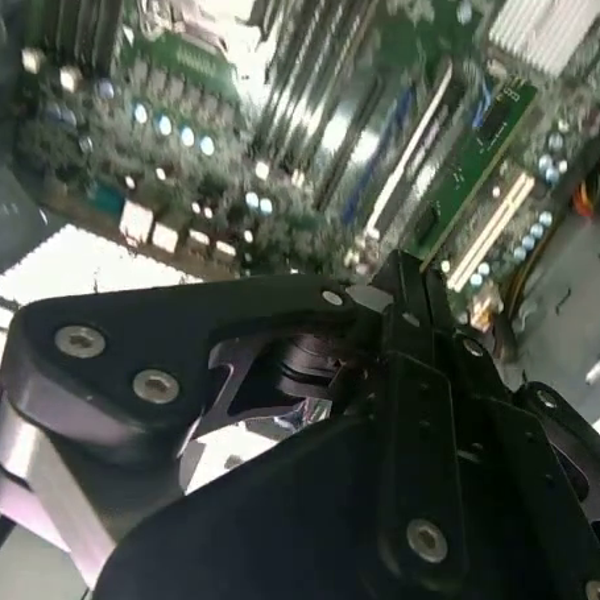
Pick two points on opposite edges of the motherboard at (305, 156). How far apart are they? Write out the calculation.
Actual span ≈ 34.5 cm
Edge pixels: (17, 156), (578, 156)
Span in the image = 578 − 17 = 561 px
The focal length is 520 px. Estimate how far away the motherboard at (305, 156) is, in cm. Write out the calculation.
Depth = focal length × actual span ÷ span in the image = 520 × 34.5 ÷ 561 = 32.0 cm
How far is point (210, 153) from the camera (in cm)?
31.3
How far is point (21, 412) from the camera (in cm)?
6.9
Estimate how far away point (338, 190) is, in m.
0.326
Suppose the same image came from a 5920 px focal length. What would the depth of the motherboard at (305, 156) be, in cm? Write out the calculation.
Depth = focal length × actual span ÷ span in the image = 5920 × 34.5 ÷ 561 = 364.1 cm
